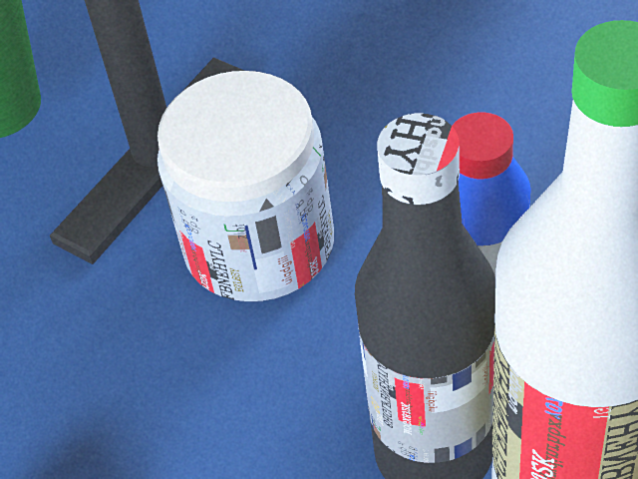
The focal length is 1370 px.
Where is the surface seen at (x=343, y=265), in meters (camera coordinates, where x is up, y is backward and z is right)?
(-0.015, -0.757, 0.014)

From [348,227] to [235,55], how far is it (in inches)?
6.23

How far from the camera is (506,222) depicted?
2.136 feet

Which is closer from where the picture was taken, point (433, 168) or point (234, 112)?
point (433, 168)

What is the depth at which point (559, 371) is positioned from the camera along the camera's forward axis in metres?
0.508

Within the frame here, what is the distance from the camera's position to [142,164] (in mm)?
799

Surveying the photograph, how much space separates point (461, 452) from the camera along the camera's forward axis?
0.633 meters

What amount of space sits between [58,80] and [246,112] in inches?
8.51

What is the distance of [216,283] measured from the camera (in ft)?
2.416

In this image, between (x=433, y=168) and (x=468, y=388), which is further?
(x=468, y=388)

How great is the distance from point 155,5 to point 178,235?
228 millimetres

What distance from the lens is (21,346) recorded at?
0.744 meters

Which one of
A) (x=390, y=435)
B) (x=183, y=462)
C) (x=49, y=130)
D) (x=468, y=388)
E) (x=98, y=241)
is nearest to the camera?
(x=468, y=388)

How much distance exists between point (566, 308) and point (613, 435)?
3.11 inches

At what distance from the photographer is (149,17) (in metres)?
0.893

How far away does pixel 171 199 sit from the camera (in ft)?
2.294

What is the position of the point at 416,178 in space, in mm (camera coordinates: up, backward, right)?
(22, -494, 35)
